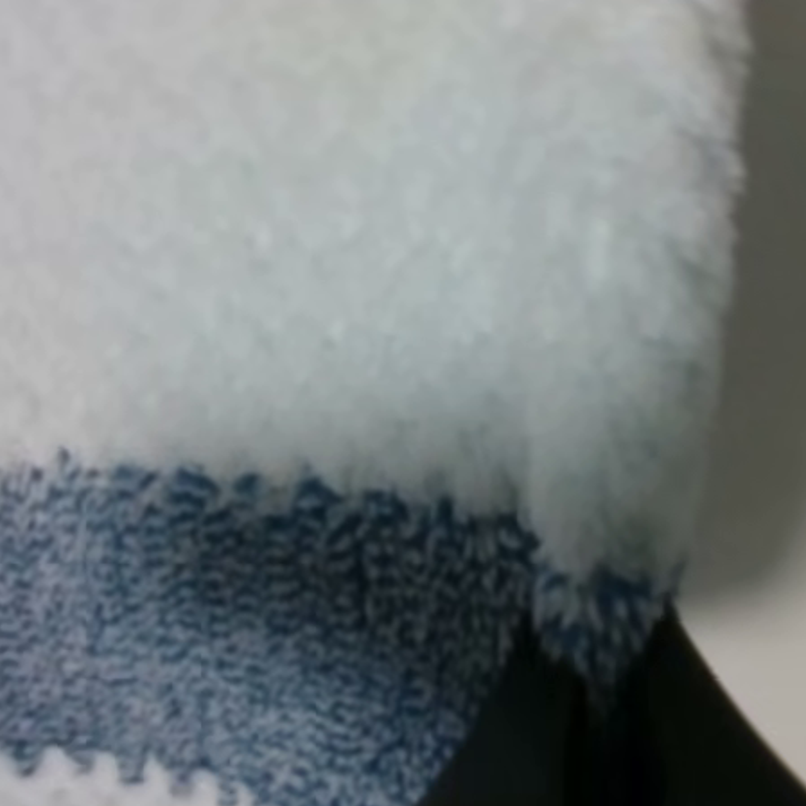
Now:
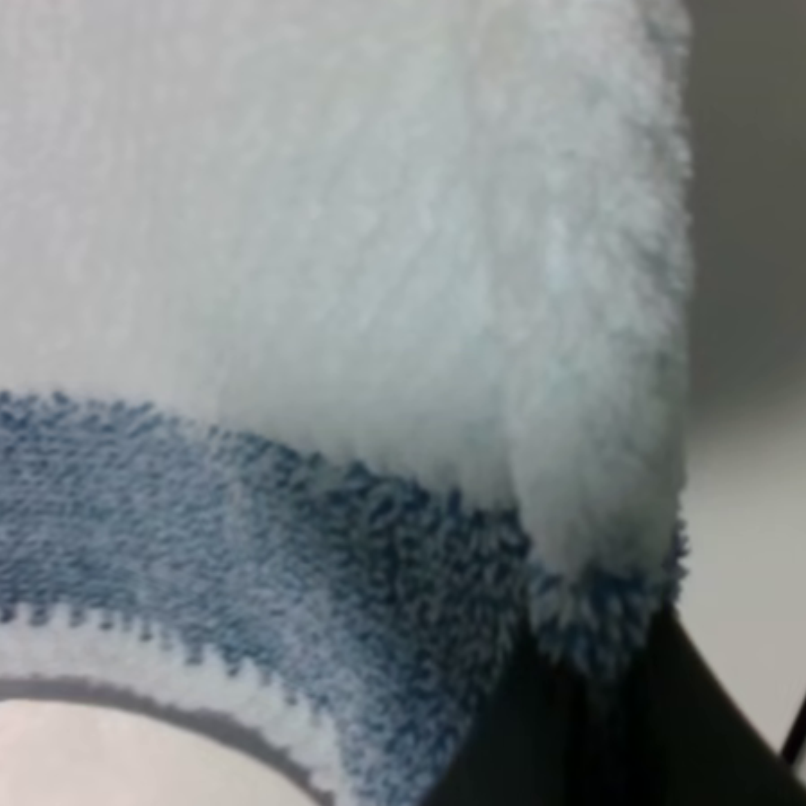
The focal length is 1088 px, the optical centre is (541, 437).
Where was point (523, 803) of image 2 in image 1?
on the gripper
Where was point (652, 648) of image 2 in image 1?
on the gripper
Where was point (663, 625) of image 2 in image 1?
on the gripper
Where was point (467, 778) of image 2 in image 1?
on the gripper
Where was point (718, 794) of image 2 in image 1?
on the gripper
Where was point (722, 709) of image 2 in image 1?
on the gripper
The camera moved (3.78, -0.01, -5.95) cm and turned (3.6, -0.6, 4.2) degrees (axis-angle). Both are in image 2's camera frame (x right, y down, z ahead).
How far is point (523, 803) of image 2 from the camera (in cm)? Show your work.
Same point in image 1: it moves with the camera, so can't triangulate
Depth by eye ≈ 8.7 cm
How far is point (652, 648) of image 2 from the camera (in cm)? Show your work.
Same point in image 1: it moves with the camera, so can't triangulate
Depth by eye ≈ 11.0 cm
